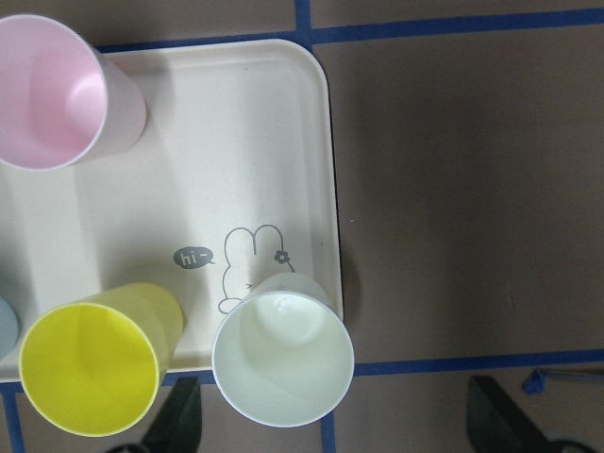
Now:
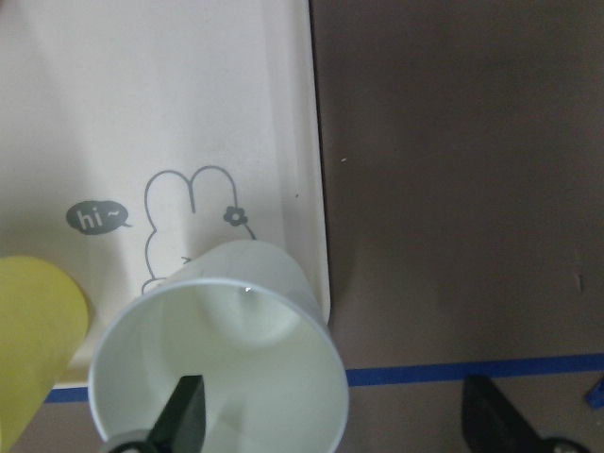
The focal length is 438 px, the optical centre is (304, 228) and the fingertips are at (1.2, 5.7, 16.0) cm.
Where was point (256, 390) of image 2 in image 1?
[299, 370]
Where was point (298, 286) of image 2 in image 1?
[324, 299]
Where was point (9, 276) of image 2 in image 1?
[146, 294]
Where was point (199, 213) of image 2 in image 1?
[258, 255]
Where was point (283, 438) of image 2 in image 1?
[317, 393]
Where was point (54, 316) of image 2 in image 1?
[171, 320]
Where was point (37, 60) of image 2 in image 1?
[163, 161]
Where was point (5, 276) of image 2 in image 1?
[144, 294]
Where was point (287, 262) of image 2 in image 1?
[316, 286]
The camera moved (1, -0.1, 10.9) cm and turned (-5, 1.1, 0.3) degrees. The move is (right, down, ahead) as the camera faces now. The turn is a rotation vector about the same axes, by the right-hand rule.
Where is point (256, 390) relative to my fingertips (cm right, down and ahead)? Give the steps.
Match in image 1: (299, 370)
Lens distortion: small
Corrected for the turn = (299, 370) rotated by (5, -1.1, -0.3) degrees = (291, 329)
Disparity in y = 329 - 390 = -61 px
Pixels from centre = 329 - 228 = 101 px
Depth = (focal length * move down - pixels from centre * move ahead) / disparity = (438 * (-0.1) - 101 * 10.9) / (-61) = (-43.8 - 1100.9) / (-61) = -1144.7 / (-61) = 18.8 cm
Right of the camera = (x - centre x) * depth / focal length = (256 - 304) * 18.8 / 438 = -2.1 cm
Down from the camera = (y - centre y) * depth / focal length = (390 - 228) * 18.8 / 438 = 7.0 cm
Offset = (right, down, depth) - fingertips = (-2.1, 7.0, 18.8) - (1.2, 5.7, 16.0) = (-3.3, 1.3, 2.8) cm
Would closing now pinch that exact spot? no
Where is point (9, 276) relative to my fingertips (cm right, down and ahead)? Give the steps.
Match in image 1: (146, 294)
Lens distortion: small
Corrected for the turn = (146, 294) rotated by (5, -1.1, -0.3) degrees = (138, 256)
Disparity in x = 138 - 9 = 129 px
Pixels from centre = 138 - 304 = -166 px
Depth = (focal length * move right - pixels from centre * move ahead) / disparity = (438 * 1 - (-166) * 10.9) / 129 = (438 - (-1809.4)) / 129 = 2247.4 / 129 = 17.4 cm
Right of the camera = (x - centre x) * depth / focal length = (9 - 304) * 17.4 / 438 = -11.7 cm
Down from the camera = (y - centre y) * depth / focal length = (276 - 228) * 17.4 / 438 = 1.9 cm
Offset = (right, down, depth) - fingertips = (-11.7, 1.9, 17.4) - (1.2, 5.7, 16.0) = (-12.9, -3.8, 1.4) cm
Would closing now pinch that exact spot? no
